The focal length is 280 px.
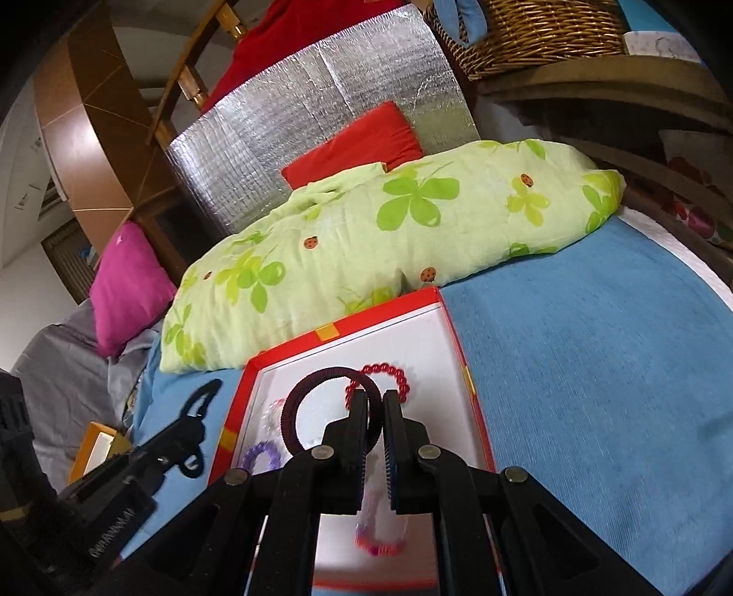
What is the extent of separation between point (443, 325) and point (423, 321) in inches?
0.96

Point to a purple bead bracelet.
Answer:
(258,450)

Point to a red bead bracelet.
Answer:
(390,372)

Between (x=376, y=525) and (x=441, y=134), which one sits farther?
(x=441, y=134)

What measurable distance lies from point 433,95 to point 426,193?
0.623 metres

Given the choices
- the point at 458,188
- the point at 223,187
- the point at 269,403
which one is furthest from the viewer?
the point at 223,187

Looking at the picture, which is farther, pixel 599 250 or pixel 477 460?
pixel 599 250

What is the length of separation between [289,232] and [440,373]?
276 mm

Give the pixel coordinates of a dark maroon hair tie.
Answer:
[316,404]

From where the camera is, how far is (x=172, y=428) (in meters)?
0.128

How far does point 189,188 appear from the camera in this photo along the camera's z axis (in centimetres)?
80.8

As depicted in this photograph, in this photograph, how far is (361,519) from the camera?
17.3 centimetres

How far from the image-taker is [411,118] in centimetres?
67.3

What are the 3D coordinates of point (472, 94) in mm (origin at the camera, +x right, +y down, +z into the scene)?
(310, -701, 607)

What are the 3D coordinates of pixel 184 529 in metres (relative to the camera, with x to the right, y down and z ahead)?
(-0.044, 0.049, 0.042)

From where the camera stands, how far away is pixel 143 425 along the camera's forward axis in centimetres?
45.2

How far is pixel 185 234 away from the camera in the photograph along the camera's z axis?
0.854 meters

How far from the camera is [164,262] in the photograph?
2.416ft

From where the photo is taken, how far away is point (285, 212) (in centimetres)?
64.5

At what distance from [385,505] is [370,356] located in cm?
15.7
